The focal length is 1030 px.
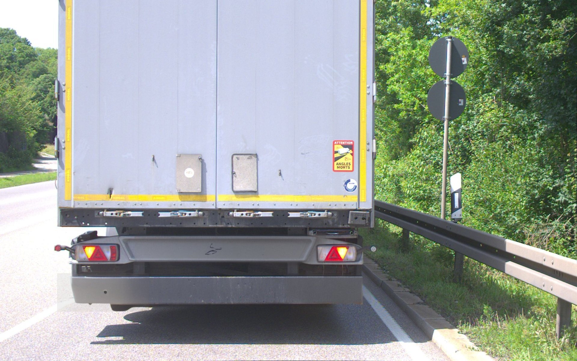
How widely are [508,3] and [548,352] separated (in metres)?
10.8

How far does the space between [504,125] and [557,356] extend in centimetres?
1311

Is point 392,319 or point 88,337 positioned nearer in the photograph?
point 88,337

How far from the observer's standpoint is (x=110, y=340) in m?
8.60

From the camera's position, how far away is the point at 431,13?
3108 centimetres

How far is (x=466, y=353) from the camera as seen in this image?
7.84m

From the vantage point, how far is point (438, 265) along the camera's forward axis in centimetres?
1376

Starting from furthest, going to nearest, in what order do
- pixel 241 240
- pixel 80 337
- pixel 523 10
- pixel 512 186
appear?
pixel 512 186, pixel 523 10, pixel 241 240, pixel 80 337

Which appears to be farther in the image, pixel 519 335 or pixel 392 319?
pixel 392 319

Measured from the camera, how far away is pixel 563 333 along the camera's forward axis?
7.73m

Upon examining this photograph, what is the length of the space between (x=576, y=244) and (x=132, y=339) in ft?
28.1

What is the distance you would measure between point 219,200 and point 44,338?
205cm

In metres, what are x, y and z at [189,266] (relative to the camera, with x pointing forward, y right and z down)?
(9.06, -0.85, 0.79)

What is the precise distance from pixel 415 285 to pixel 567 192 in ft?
16.6

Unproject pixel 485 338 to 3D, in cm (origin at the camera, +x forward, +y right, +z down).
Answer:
(825, 160, 129)

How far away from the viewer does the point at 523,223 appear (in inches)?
618

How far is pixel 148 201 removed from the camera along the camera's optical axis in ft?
26.7

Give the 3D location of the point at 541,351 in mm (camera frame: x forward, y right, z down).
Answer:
(7635, 1891, 1288)

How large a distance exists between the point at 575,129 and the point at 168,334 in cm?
933

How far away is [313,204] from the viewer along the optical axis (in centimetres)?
818

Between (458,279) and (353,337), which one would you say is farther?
(458,279)

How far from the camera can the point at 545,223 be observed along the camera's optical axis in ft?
51.5

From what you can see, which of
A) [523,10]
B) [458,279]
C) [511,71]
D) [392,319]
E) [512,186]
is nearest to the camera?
[392,319]
